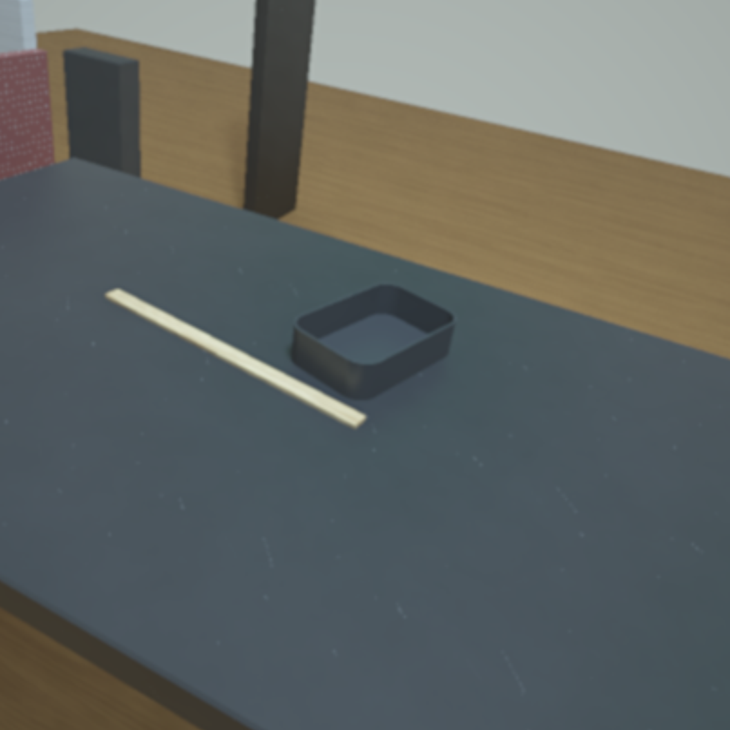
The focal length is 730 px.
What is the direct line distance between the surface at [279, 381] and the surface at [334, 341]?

8.9 centimetres.

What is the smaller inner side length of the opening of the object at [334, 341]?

9.0 centimetres.

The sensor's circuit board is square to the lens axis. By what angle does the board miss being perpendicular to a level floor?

33°.

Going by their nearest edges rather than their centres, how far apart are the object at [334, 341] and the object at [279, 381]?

1.5 centimetres.

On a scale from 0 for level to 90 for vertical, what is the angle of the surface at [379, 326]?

0°.

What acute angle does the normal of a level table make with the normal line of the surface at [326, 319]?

90°.

